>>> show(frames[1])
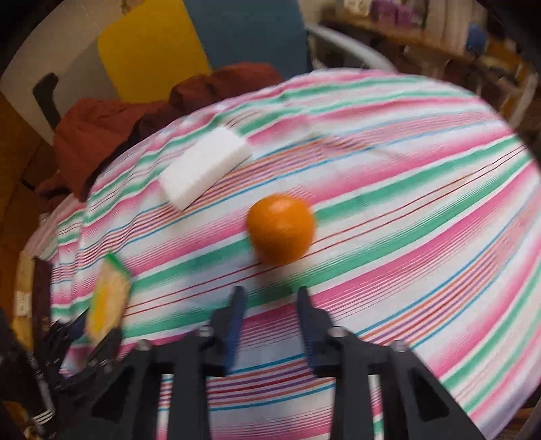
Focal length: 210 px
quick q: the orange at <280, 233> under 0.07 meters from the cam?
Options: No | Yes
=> No
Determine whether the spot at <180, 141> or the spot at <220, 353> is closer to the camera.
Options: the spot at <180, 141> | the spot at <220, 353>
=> the spot at <220, 353>
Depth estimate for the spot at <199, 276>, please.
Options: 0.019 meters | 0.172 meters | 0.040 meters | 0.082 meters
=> 0.172 meters
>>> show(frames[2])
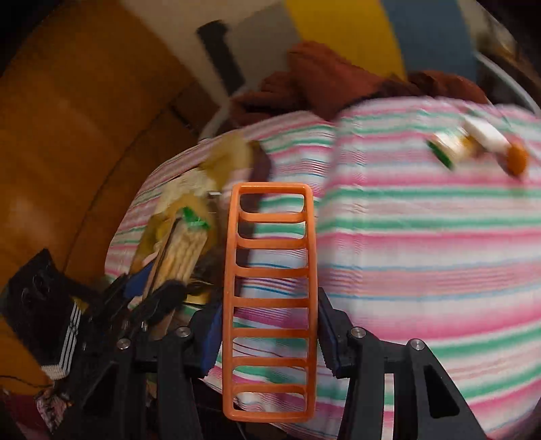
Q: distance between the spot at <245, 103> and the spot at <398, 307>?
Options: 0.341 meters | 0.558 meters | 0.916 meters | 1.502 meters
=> 0.558 meters
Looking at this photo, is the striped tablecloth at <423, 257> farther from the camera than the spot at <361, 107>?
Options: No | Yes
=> No
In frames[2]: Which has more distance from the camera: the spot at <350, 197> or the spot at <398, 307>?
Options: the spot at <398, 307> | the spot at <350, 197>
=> the spot at <350, 197>
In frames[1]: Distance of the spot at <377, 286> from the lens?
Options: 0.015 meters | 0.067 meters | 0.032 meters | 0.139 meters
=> 0.139 meters
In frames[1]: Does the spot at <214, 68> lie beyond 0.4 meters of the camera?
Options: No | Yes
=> Yes
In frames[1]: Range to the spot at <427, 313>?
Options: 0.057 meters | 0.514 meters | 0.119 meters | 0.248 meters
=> 0.119 meters
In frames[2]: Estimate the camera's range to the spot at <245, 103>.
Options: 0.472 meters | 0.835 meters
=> 0.472 meters
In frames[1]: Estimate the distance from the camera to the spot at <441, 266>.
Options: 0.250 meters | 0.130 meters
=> 0.130 meters
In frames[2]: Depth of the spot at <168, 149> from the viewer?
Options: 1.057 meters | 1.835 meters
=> 1.057 meters
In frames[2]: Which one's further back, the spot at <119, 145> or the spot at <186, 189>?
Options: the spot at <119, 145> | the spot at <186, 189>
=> the spot at <119, 145>
